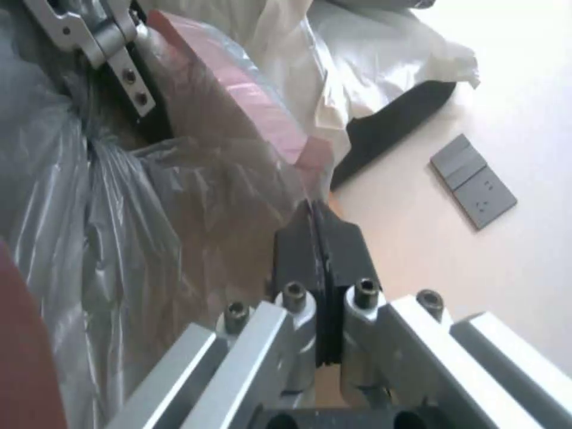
Input: Can you tell if point (308, 89) is more than 1 metre away from the camera?
Output: no
Input: I'd like to know the distance between point (352, 207) and point (513, 291). Round it.
Output: roughly 0.37 metres
Input: Going by depth from the camera, is point (474, 224) the nearer one relative to point (352, 207)?
Output: yes
Input: Range to point (355, 193)? Round it.
Output: roughly 0.79 metres
Input: Point (553, 53) is how far from the camera? Round it.
Output: roughly 0.68 metres
Input: how far past point (513, 291) is point (445, 223), depth-wise
Round it.
Output: roughly 0.10 metres
